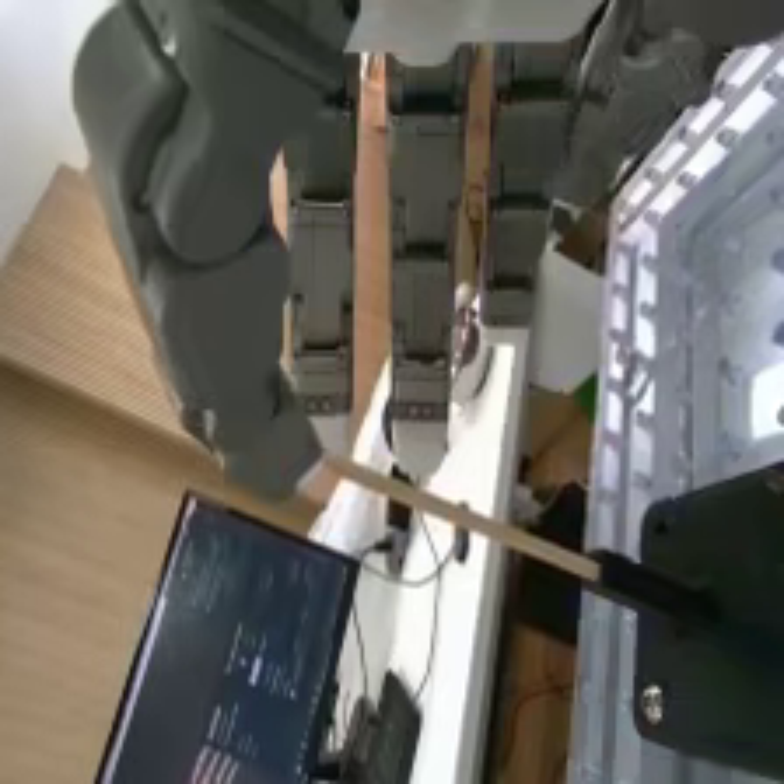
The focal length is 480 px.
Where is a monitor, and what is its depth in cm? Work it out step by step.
Pixel: (232, 677)
Edges: (144, 638), (331, 696)
Apparent size = √((331 − 144)² + (696 − 638)²) = 196 px
Physical size ≈ 32.4 cm
Depth = focal length × physical size ÷ apparent size = 480 × 32.4 ÷ 196 = 79.3 cm
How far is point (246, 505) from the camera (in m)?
2.534
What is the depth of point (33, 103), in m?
2.221
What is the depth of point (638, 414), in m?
0.252
